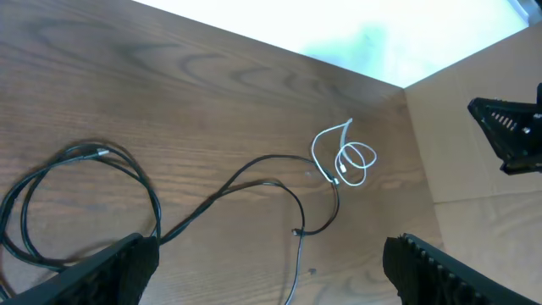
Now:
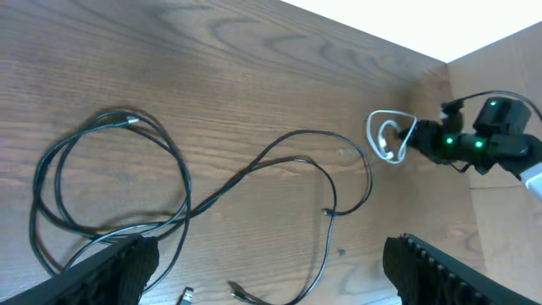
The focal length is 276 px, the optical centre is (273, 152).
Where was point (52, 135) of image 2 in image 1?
[21, 169]
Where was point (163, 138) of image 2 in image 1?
[133, 168]
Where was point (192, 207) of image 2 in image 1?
[162, 235]
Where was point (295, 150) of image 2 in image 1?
[263, 174]
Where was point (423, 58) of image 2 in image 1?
[382, 84]
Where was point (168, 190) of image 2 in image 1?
[139, 218]
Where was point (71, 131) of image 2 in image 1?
[40, 165]
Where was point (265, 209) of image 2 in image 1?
[235, 233]
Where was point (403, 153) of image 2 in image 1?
[364, 175]
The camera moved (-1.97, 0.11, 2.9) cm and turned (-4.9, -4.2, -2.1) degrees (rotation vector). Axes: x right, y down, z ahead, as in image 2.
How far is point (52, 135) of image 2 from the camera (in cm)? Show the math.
In image 1: (21, 169)
Lens distortion: small
Without the rotation = (21, 169) rotated by (4.9, 4.2, 2.1) degrees = (56, 137)
Parallax in x = 56 - 52 = 4 px, too small to triangulate
Estimated depth: about 31.5 cm
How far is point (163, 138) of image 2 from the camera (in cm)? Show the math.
In image 1: (133, 168)
Lens distortion: small
Without the rotation = (133, 168) rotated by (4.9, 4.2, 2.1) degrees = (158, 140)
Parallax in x = 158 - 163 = -5 px, too small to triangulate
Estimated depth: about 38.1 cm
